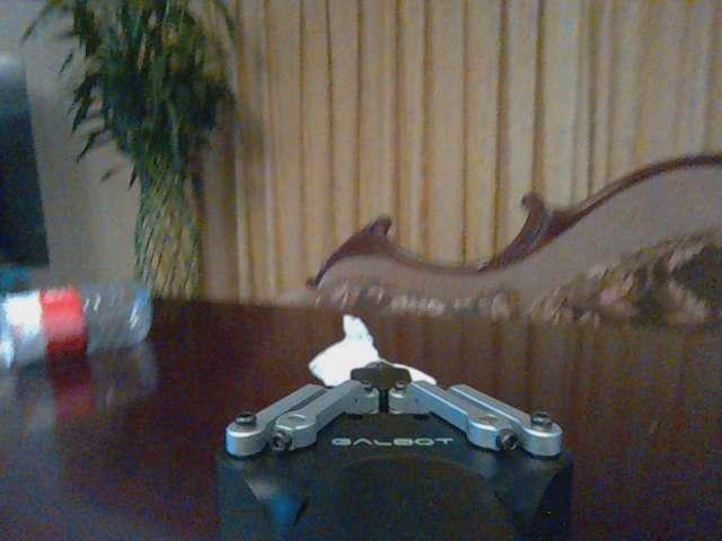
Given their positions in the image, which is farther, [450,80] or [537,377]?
[450,80]

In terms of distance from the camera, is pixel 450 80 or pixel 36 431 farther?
pixel 450 80

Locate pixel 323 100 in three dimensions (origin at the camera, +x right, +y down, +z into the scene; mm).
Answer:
(-179, -927, 2362)

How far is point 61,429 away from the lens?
28.0 centimetres

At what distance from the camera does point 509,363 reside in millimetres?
380

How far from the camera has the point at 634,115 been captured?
1.88 m

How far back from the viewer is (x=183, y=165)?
196.0 cm

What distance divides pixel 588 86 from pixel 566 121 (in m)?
0.17

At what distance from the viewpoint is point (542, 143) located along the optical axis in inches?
77.81

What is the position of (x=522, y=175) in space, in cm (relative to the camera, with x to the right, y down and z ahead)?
(76.2, -45.1, 201.9)

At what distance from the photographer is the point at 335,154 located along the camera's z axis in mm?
2393

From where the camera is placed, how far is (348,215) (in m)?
2.43

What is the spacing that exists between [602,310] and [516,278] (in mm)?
353

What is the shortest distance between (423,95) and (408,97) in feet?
0.24

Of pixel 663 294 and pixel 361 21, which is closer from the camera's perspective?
pixel 663 294

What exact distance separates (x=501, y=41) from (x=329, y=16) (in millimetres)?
892

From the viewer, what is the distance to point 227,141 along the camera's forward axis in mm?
2601

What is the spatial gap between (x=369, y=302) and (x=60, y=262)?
74.58 inches

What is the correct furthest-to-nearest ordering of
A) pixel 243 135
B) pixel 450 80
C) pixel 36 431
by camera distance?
1. pixel 243 135
2. pixel 450 80
3. pixel 36 431

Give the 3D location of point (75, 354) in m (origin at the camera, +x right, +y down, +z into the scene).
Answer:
(-0.263, 0.076, 0.409)

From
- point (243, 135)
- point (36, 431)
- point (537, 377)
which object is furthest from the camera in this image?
point (243, 135)

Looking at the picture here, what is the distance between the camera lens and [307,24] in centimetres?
233.0

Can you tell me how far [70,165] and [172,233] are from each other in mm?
877
